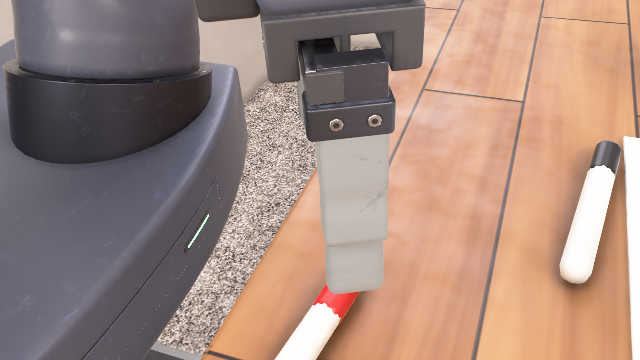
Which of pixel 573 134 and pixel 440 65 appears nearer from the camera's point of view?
pixel 573 134

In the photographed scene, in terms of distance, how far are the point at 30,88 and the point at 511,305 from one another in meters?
0.347

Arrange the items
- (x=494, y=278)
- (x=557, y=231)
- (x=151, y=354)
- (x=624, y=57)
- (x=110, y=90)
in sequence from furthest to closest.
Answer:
(x=151, y=354) > (x=624, y=57) > (x=110, y=90) > (x=557, y=231) > (x=494, y=278)

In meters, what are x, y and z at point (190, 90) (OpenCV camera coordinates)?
(-0.099, -0.068, 0.454)

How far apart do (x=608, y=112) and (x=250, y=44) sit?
160.7 centimetres

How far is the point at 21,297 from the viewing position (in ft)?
1.084

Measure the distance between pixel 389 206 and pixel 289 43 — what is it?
0.736 ft

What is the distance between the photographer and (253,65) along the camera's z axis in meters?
1.987

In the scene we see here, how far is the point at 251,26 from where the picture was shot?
192.5 cm

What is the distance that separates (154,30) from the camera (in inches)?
16.80

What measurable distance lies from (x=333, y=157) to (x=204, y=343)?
3.716 feet

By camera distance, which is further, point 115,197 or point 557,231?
point 115,197

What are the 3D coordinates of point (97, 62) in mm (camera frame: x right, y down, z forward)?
(-155, -82, 415)

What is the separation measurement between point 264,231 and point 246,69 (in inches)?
26.82

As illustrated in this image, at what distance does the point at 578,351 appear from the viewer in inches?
11.31

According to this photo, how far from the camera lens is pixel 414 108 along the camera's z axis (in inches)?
18.43

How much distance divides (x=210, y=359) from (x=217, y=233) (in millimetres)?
175

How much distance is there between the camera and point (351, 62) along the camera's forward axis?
0.526 ft

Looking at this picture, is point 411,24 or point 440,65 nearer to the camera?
point 411,24

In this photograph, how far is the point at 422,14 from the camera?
16.7 centimetres

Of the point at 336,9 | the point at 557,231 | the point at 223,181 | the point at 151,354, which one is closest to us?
the point at 336,9

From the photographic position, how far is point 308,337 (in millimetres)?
284

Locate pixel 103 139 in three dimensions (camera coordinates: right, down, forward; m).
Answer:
(-0.155, -0.029, 0.424)
